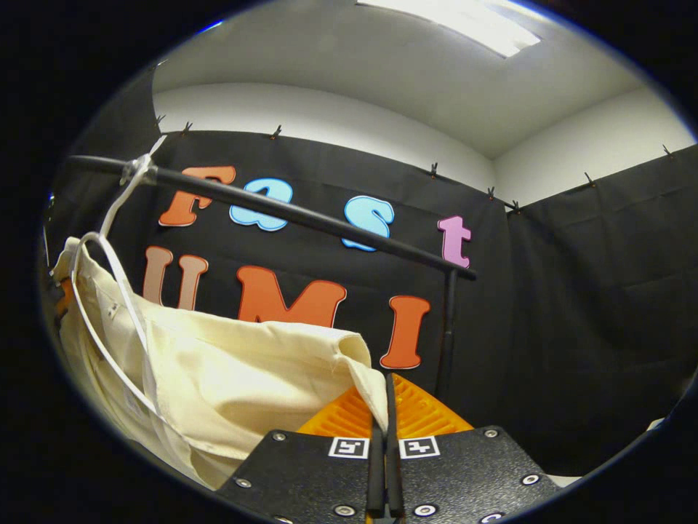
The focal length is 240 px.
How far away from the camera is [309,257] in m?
0.85

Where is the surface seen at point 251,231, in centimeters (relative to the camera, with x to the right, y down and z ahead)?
(-36.8, -13.0, 81.0)

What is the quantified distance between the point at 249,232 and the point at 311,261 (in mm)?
268

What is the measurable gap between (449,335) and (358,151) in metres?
1.01

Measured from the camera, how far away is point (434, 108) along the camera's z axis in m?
1.69

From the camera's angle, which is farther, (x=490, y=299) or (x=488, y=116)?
(x=488, y=116)

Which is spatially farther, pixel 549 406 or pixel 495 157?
pixel 495 157

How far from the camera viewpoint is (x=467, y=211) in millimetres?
1044

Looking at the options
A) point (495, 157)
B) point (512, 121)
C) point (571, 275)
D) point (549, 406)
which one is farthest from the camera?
point (495, 157)

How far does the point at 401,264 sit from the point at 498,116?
2092 mm

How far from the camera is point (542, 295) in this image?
0.81 metres

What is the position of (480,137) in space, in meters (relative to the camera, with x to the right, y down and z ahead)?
(1.333, -1.542, 1.851)

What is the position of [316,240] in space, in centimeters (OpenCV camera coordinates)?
(-12.4, -9.2, 87.5)

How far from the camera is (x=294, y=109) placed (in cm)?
142.8

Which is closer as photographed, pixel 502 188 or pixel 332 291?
pixel 332 291

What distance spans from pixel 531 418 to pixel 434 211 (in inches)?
48.08

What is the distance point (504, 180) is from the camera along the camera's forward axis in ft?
6.04

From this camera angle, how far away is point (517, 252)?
40.27 inches

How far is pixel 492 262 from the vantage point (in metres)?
0.99

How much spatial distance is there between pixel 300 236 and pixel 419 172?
682 millimetres

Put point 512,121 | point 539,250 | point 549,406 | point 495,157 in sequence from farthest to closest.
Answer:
point 495,157
point 512,121
point 539,250
point 549,406

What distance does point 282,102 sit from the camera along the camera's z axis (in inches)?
54.24

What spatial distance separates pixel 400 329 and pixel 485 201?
0.92 m
